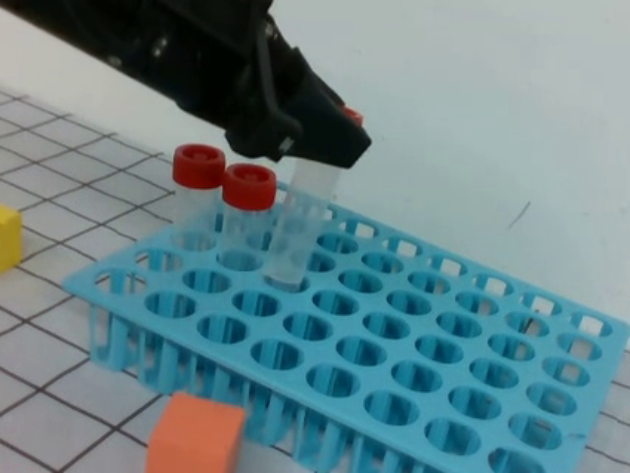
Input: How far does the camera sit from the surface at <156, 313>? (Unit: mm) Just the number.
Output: 480
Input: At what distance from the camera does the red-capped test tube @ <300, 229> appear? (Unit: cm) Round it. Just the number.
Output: 48
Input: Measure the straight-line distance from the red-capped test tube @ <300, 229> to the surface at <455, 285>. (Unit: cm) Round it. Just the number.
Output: 11
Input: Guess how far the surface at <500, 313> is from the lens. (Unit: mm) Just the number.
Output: 519
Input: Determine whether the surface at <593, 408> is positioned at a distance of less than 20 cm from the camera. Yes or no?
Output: No
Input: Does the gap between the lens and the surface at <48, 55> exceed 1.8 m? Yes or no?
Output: No
